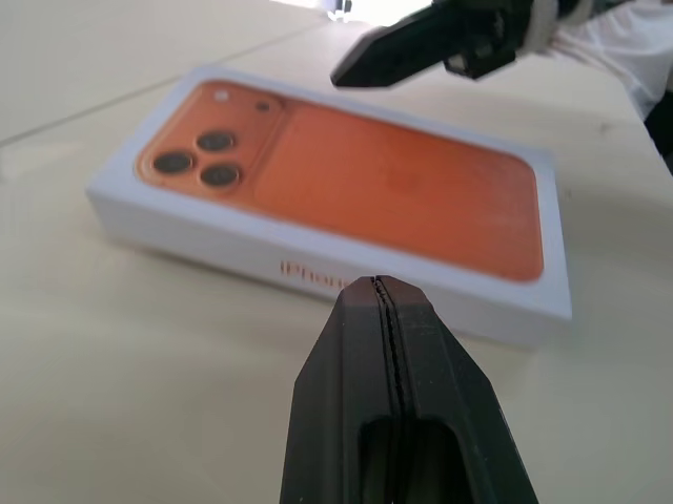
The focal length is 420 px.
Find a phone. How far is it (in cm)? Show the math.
Pixel: (265, 152)
Opposite edges: (163, 126), (539, 225)
Apparent span = sqrt((539 - 163)**2 + (225 - 126)**2) = 389 px
Real span ~ 16.2 cm
Distance = focal length * real span / apparent span = 420 * 16.2 / 389 = 17.5 cm
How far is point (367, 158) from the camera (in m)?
0.179
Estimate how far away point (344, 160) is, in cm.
17.6
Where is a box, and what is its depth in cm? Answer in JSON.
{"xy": [309, 259], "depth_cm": 14.7}
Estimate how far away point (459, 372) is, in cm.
6.5
